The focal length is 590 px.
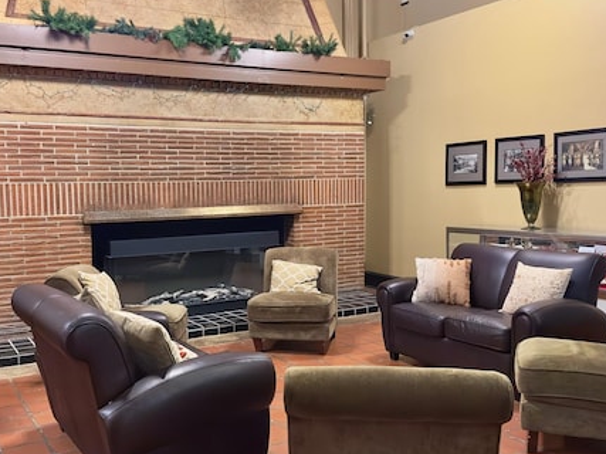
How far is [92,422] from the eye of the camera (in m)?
2.49

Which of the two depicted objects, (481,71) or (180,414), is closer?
(180,414)

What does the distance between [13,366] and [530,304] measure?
369cm

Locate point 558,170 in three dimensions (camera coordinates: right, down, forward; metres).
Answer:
(2.34, -0.52, 5.73)

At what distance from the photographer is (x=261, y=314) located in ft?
15.8

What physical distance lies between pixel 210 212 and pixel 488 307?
268 cm

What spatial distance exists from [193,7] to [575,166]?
387 centimetres

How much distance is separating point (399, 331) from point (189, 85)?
3020 mm

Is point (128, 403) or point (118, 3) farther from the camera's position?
point (118, 3)

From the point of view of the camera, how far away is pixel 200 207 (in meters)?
5.78

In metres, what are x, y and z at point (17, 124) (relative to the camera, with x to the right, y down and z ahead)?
(-2.41, -0.87, 4.82)

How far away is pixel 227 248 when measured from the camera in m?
6.07

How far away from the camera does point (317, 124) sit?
643cm

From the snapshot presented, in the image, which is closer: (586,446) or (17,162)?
(586,446)

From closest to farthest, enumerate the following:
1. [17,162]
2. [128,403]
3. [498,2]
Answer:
[128,403] → [17,162] → [498,2]

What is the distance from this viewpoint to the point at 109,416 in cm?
231

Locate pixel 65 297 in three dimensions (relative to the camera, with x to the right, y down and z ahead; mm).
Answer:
(-1115, 331, 2701)

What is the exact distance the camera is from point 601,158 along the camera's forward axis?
17.7 feet

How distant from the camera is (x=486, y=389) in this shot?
6.14 feet

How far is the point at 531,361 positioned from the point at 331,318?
1975 mm

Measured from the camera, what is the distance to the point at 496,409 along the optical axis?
1.88m

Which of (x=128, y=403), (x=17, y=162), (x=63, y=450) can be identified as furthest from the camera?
(x=17, y=162)

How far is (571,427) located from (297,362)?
6.75 feet
